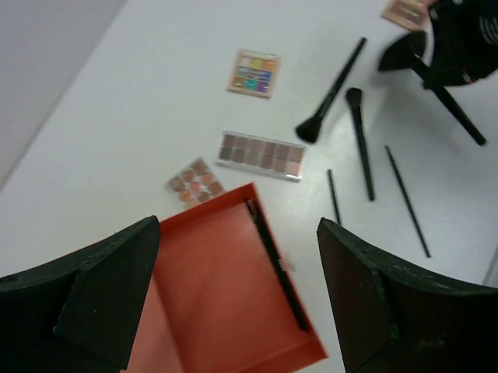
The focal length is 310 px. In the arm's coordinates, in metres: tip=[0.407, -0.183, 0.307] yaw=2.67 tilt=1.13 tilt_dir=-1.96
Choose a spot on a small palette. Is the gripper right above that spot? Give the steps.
Small palette: pixel (195, 180)
Going straight down, the gripper lands at: (277, 247)
Error right in the image ≈ -0.126 m
Error up in the image ≈ 0.104 m
Image right, in the arm's axes = (cos(yaw), sin(yaw)) = (cos(2.67), sin(2.67)) = (-0.891, 0.454)
Image up, in the arm's axes = (-sin(yaw), cos(yaw)) = (-0.454, -0.891)
Move = error right · image right + error up · image up = -0.126 · (-0.891, 0.454) + 0.104 · (-0.454, -0.891) = (0.065, -0.150) m
New position = tip + move = (0.407, -0.183) + (0.065, -0.150) = (0.472, -0.333) m
Length of the move = √(0.065² + (-0.150)²) = 0.163 m
Lined up (within 0.02 m)? 0.163 ≥ 0.02, so no
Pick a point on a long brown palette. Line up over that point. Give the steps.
Long brown palette: pixel (262, 155)
Going straight down, the gripper lands at: (277, 247)
Error right in the image ≈ -0.025 m
Error up in the image ≈ 0.139 m
Image right, in the arm's axes = (cos(yaw), sin(yaw)) = (cos(2.67), sin(2.67)) = (-0.891, 0.454)
Image up, in the arm's axes = (-sin(yaw), cos(yaw)) = (-0.454, -0.891)
Move = error right · image right + error up · image up = -0.025 · (-0.891, 0.454) + 0.139 · (-0.454, -0.891) = (-0.041, -0.135) m
New position = tip + move = (0.407, -0.183) + (-0.041, -0.135) = (0.366, -0.318) m
Length of the move = √((-0.041)² + (-0.135)²) = 0.141 m
Lined up before the move (within 0.02 m)? 0.141 ≥ 0.02, so no
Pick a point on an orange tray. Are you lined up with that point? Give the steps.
Orange tray: pixel (209, 311)
Going straight down, the gripper lands at: (277, 247)
Error right in the image ≈ -0.079 m
Error up in the image ≈ -0.072 m
Image right, in the arm's axes = (cos(yaw), sin(yaw)) = (cos(2.67), sin(2.67)) = (-0.891, 0.454)
Image up, in the arm's axes = (-sin(yaw), cos(yaw)) = (-0.454, -0.891)
Move = error right · image right + error up · image up = -0.079 · (-0.891, 0.454) + (-0.072) · (-0.454, -0.891) = (0.103, 0.028) m
New position = tip + move = (0.407, -0.183) + (0.103, 0.028) = (0.510, -0.155) m
Length of the move = √(0.103² + 0.028²) = 0.107 m
Lined up (within 0.02 m)? 0.107 ≥ 0.02, so no
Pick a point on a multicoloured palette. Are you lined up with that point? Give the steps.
Multicoloured palette: pixel (254, 72)
Going straight down, the gripper lands at: (277, 247)
Error right in the image ≈ -0.035 m
Error up in the image ≈ 0.278 m
Image right, in the arm's axes = (cos(yaw), sin(yaw)) = (cos(2.67), sin(2.67)) = (-0.891, 0.454)
Image up, in the arm's axes = (-sin(yaw), cos(yaw)) = (-0.454, -0.891)
Move = error right · image right + error up · image up = -0.035 · (-0.891, 0.454) + 0.278 · (-0.454, -0.891) = (-0.095, -0.264) m
New position = tip + move = (0.407, -0.183) + (-0.095, -0.264) = (0.312, -0.447) m
Length of the move = √((-0.095)² + (-0.264)²) = 0.281 m
Lined up (within 0.02 m)? 0.281 ≥ 0.02, so no
